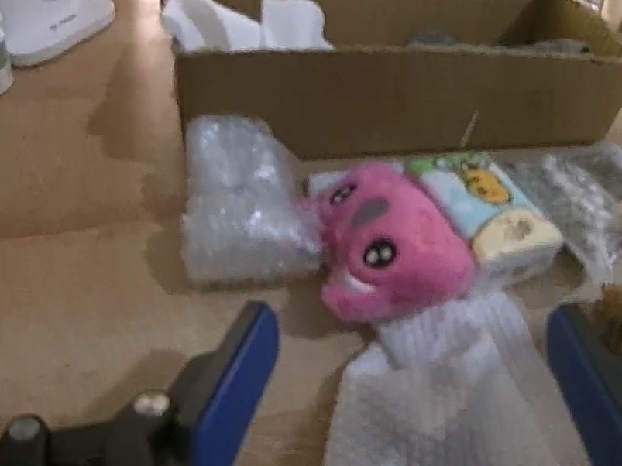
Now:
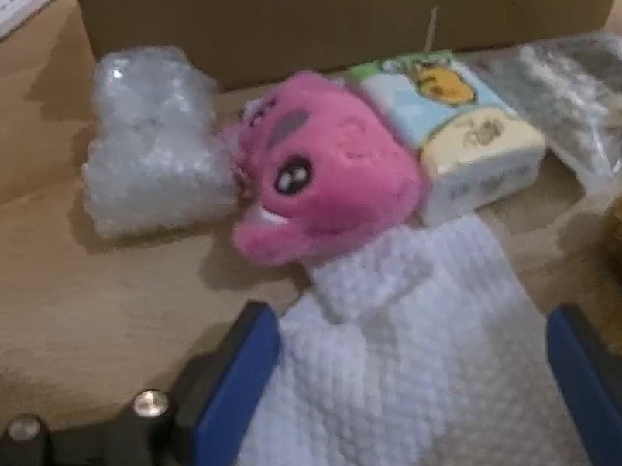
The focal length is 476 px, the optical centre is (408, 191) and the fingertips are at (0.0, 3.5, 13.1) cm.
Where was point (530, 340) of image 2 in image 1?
[546, 390]
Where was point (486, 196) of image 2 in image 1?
[514, 278]
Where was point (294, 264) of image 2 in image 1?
[368, 321]
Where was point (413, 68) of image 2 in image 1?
[461, 168]
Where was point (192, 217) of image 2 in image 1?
[279, 274]
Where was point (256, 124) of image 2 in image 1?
[336, 202]
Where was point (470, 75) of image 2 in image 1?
[505, 178]
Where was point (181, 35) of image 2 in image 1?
[266, 109]
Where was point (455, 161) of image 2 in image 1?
[498, 251]
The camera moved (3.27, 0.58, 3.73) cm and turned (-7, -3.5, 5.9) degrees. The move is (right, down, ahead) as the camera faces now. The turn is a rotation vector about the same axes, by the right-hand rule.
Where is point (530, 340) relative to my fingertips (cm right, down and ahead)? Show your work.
Same point in image 1: (546, 390)
Lens distortion: too large to triangulate
Estimated depth ≈ 13.2 cm
Right of the camera ≈ 3.6 cm
Down from the camera ≈ 4.4 cm
From the fingertips = (right, down, depth) - fingertips = (3.6, 4.4, 13.2) - (0.0, 3.5, 13.1) = (3.6, 0.9, 0.1) cm
Between the fingers? maybe
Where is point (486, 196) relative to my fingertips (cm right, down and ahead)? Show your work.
Same point in image 1: (514, 278)
Lens distortion: small
Without the rotation = (514, 278) rotated by (7, 3.5, -5.9) degrees = (549, 207)
Parallax in x = 549 - 486 = 63 px
Pixels from centre = 549 - 408 = 141 px
Depth = (focal length × move right - pixels from centre × move ahead) / parallax = (476 × 3.27 - 141 × 3.73) / 63 = (1556.52 - 525.93) / 63 = 1030.59 / 63 = 16.4 cm
Right of the camera = (x - centre x) × depth / focal length = (486 - 408) × 16.4 / 476 = 2.7 cm
Down from the camera = (y - centre y) × depth / focal length = (196 - 191) × 16.4 / 476 = 0.2 cm
From the fingertips = (right, down, depth) - fingertips = (2.7, 0.2, 16.4) - (0.0, 3.5, 13.1) = (2.7, -3.3, 3.3) cm
Between the fingers? no
